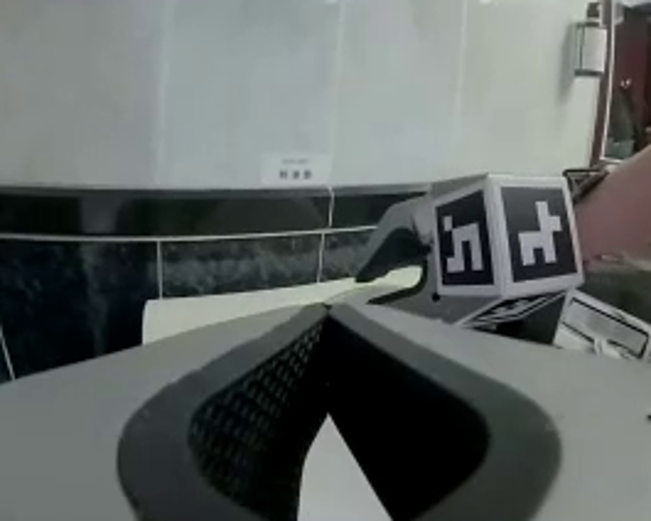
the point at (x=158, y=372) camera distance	83 millimetres
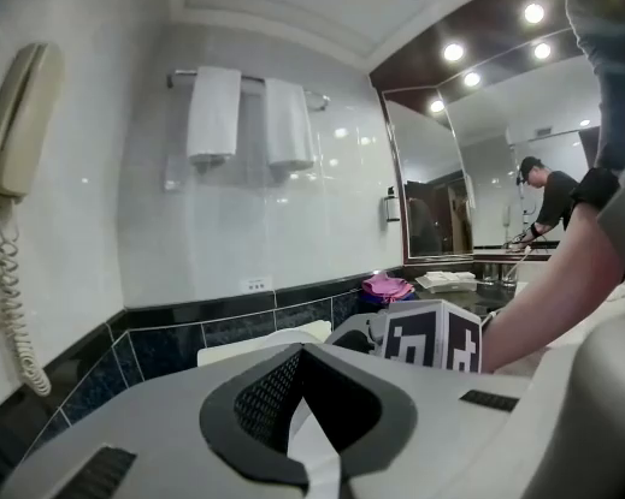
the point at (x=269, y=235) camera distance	571 millimetres
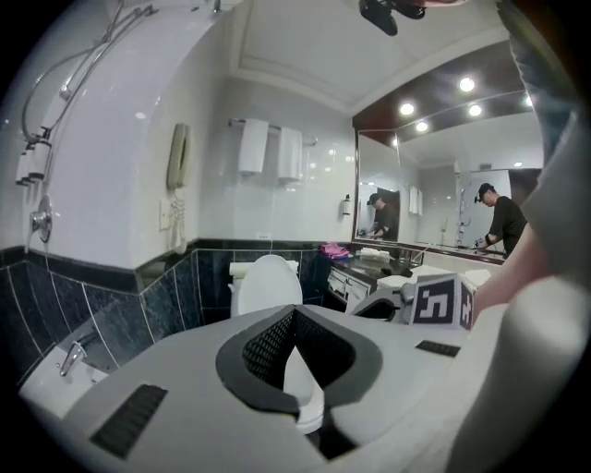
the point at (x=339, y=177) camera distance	1061 millimetres
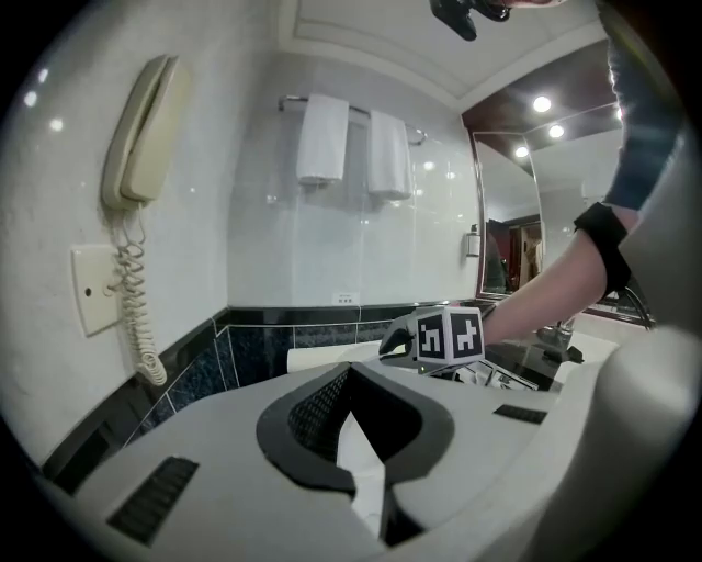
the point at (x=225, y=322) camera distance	453 millimetres
